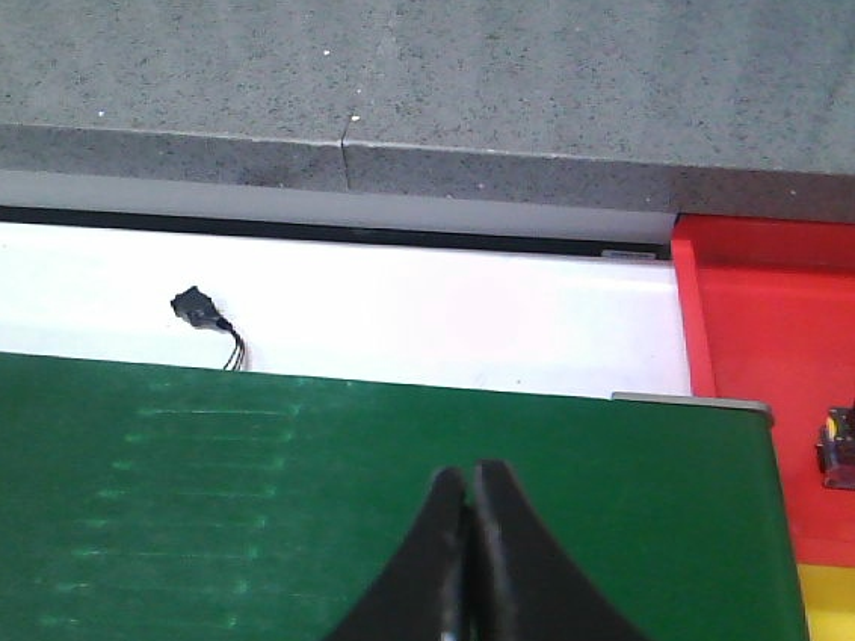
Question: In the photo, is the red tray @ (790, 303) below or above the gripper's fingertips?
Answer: The red tray @ (790, 303) appears above the gripper's fingertips in the photo.

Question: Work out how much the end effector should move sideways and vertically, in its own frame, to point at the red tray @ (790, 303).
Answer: Aligning the claw with the red tray @ (790, 303) in gripper coordinates takes 215 mm right and 92 mm down.

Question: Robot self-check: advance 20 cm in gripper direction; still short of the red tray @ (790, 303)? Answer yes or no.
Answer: yes

